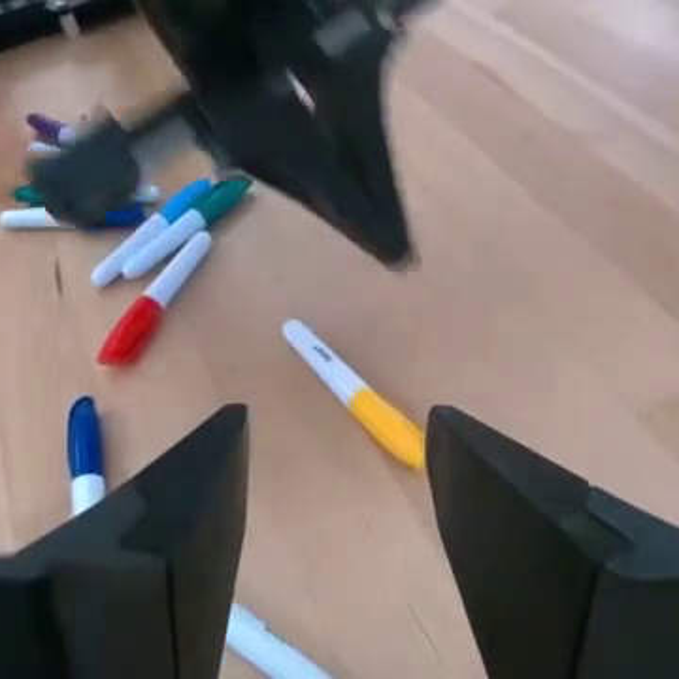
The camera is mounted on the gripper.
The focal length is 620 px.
To carry the yellow marker at [393, 430] over to the blue-capped marker at [197, 189], should the arm head toward the left side of the frame? Answer: yes
Measuring each object's horizontal distance from the right edge of the image, which is closer, the blue-capped marker at [197, 189] or the yellow marker at [393, 430]? Answer: the yellow marker
Cutting a taut straight cable from the camera to each object, which object, the blue-capped marker at [197, 189] or the yellow marker at [393, 430], gets the shorter cable? Answer: the yellow marker
